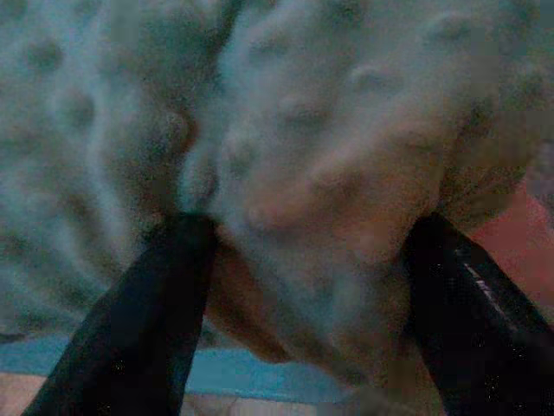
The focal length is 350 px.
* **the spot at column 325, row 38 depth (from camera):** 7.8 centimetres
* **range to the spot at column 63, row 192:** 8.5 centimetres
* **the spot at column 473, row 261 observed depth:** 6.9 centimetres
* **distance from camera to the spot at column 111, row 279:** 9.0 centimetres
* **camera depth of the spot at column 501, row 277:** 6.6 centimetres
